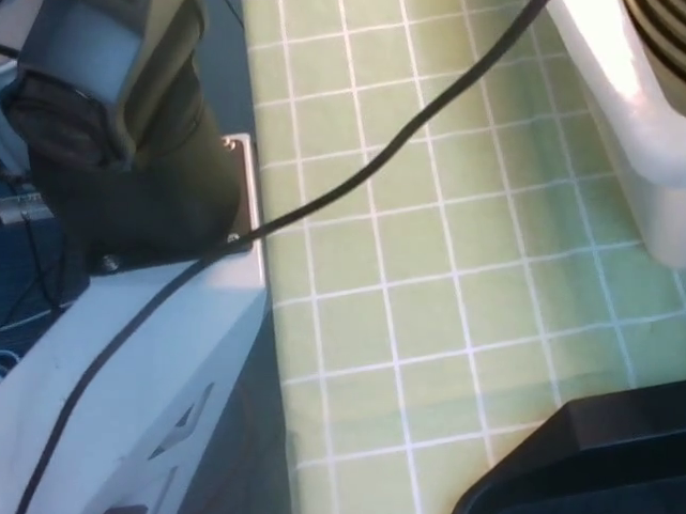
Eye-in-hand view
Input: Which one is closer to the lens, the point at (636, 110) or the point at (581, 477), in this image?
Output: the point at (636, 110)
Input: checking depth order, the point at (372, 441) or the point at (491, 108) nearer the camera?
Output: the point at (372, 441)
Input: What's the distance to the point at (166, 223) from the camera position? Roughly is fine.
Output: approximately 50 cm
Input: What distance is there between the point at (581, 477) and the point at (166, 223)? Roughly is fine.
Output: approximately 24 cm
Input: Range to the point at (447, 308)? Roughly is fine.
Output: approximately 49 cm
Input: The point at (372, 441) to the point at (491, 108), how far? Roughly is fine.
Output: approximately 21 cm
